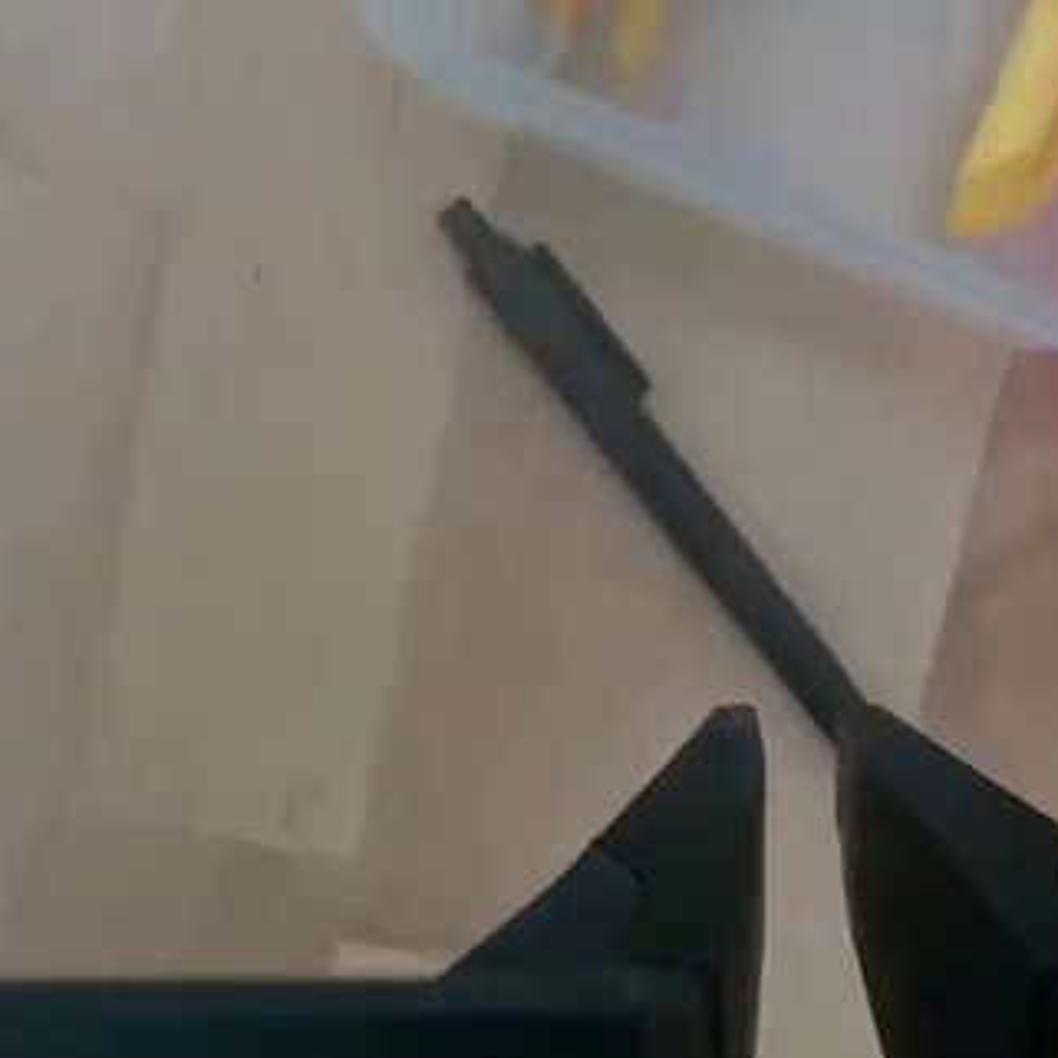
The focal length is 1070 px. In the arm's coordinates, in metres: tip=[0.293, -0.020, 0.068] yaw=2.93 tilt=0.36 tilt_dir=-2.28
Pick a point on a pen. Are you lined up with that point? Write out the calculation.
Pen: at (634, 446)
Where the gripper would land: (664, 667)
Error right in the image: about -0.006 m
Error up in the image: about 0.038 m
Image right, in the arm's axes = (cos(yaw), sin(yaw)) = (cos(2.93), sin(2.93)) = (-0.978, 0.210)
Image up, in the arm's axes = (-sin(yaw), cos(yaw)) = (-0.210, -0.978)
Move = error right * image right + error up * image up = -0.006 * (-0.978, 0.210) + 0.038 * (-0.210, -0.978) = (-0.002, -0.038) m
Target = tip + move = (0.293, -0.020) + (-0.002, -0.038) = (0.291, -0.058) m
Length of the move = sqrt((-0.002)^2 + (-0.038)^2) = 0.038 m
Lined up (within 0.02 m)? 0.038 >= 0.02, so no
